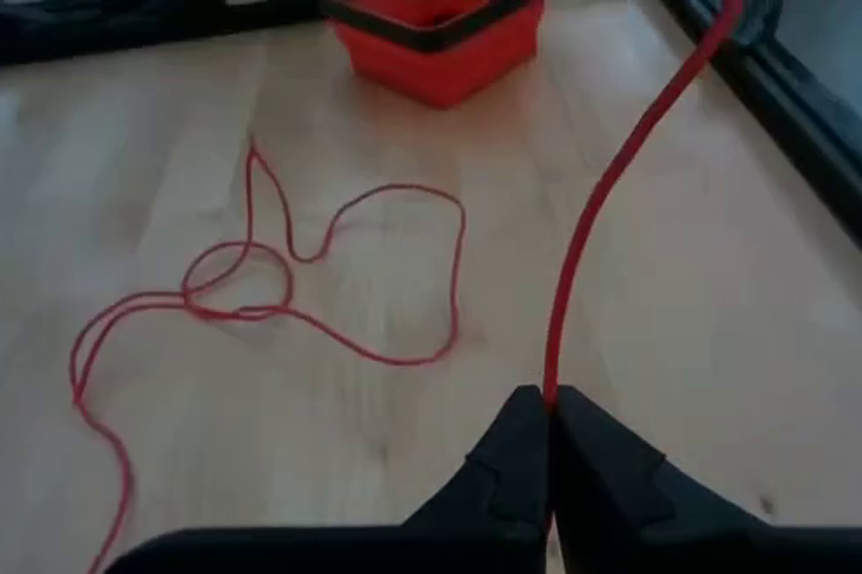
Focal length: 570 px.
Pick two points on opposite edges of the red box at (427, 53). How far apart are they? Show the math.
Real size ≈ 12.3 cm
Edges: (349, 53), (535, 53)
Size in pixels = 535 - 349 = 186 px
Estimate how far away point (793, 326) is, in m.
0.229
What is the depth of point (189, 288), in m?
0.269
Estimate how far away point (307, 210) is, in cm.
30.0
